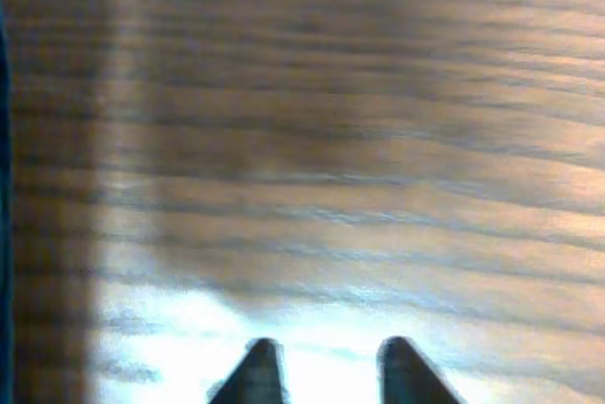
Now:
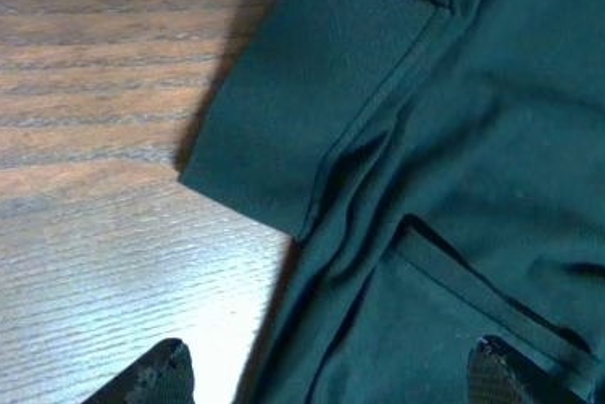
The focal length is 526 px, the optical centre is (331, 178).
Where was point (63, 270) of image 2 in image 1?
out of view
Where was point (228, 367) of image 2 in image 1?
out of view
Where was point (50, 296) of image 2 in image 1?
out of view
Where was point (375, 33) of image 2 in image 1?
out of view
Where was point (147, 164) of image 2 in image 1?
[585, 397]
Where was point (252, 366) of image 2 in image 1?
out of view
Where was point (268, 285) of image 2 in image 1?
out of view
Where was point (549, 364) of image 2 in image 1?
out of view
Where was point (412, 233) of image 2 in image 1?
out of view
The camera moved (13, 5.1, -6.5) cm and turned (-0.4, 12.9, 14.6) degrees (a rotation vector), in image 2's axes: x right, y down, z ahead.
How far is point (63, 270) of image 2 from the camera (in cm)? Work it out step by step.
In image 1: out of view, so can't triangulate
Depth ~ 21.9 cm
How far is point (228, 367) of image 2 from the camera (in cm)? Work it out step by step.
In image 1: out of view, so can't triangulate
Depth ~ 24.4 cm
